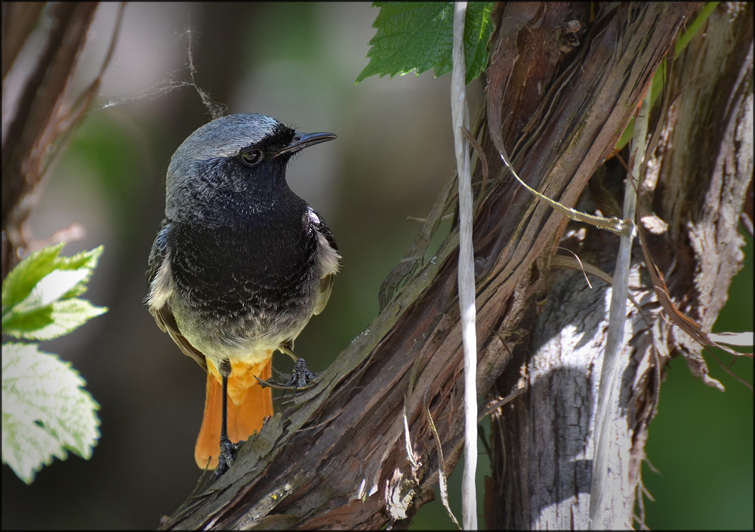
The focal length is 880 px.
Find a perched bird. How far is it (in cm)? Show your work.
Position in the image: (237, 268)
Opposite edges: (225, 468), (246, 114)
Span in pixels = sqrt((246 - 225)^2 + (468 - 114)^2) = 355 px
Actual span ≈ 11.8 cm
Distance from the camera = focal length * actual span / span in pixels = 880 * 11.8 / 355 = 29.3 cm
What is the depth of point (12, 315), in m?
0.202
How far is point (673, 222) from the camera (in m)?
0.307
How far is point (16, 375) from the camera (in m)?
0.212
